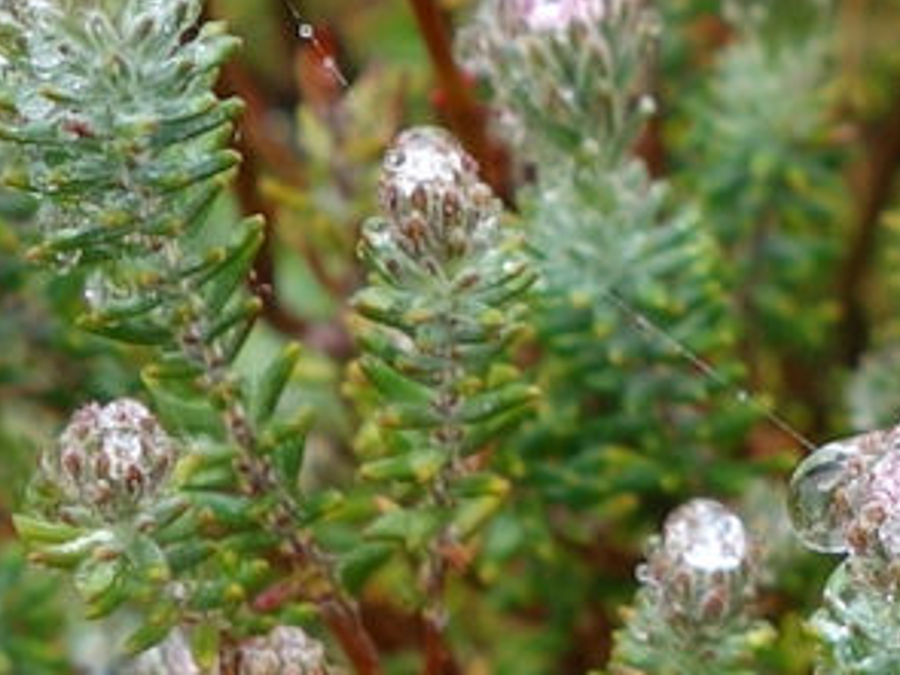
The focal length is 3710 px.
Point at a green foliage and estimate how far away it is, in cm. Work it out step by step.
Position in the image: (437, 346)
Endpoints: (431, 560), (440, 135)
Apparent size = √((440 − 431)² + (560 − 135)²) = 425 px
True size ≈ 2.4 cm
Distance from the camera = focal length × true size / apparent size = 3710 × 2.4 / 425 = 21.0 cm
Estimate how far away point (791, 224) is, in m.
0.270
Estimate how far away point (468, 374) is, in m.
0.215
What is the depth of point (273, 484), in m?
0.214
